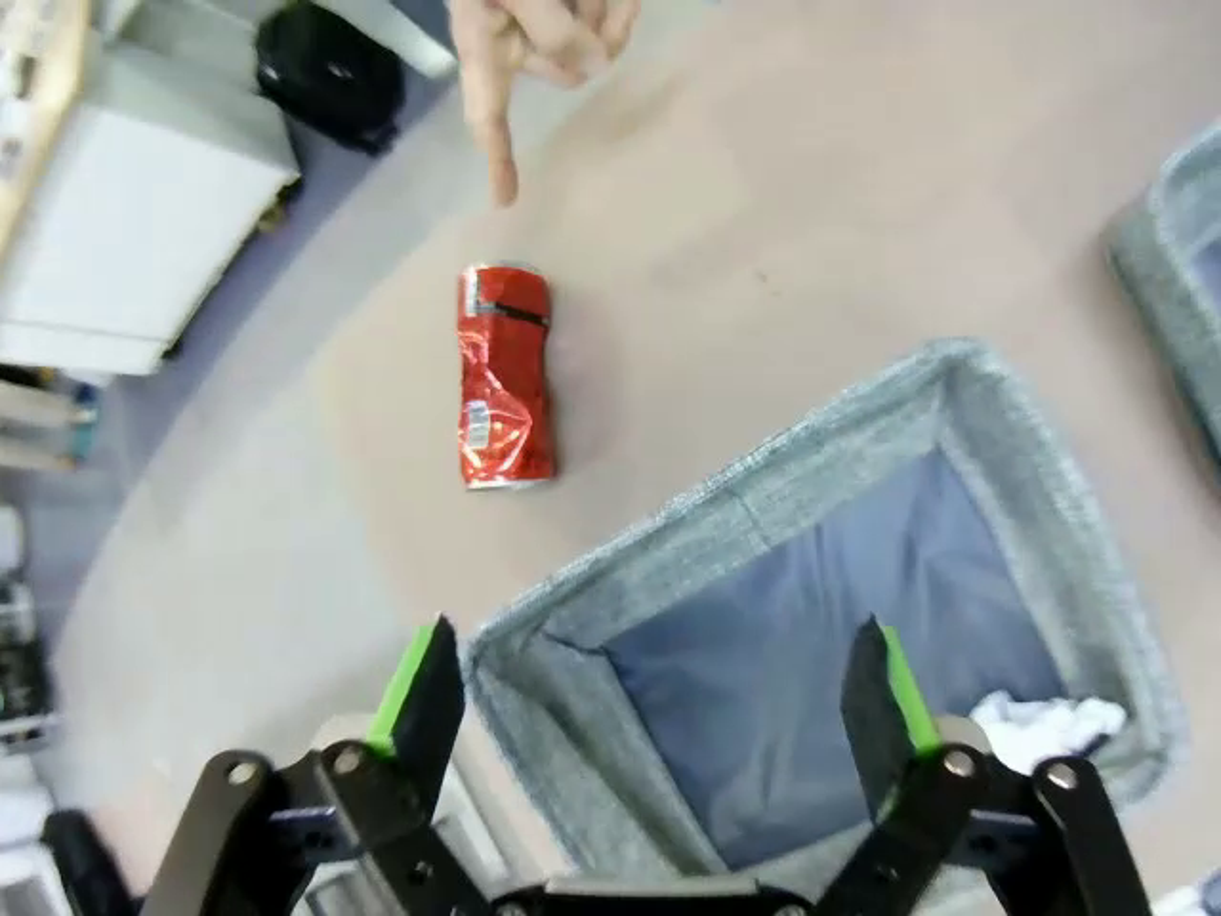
Question: Do you know how wide the crushed red can is?
Answer: about 4.7 centimetres

Question: camera to the crushed red can distance pls
Answer: about 36.9 centimetres

Question: What's the biggest dimension of the crushed red can?
Answer: about 12.3 centimetres

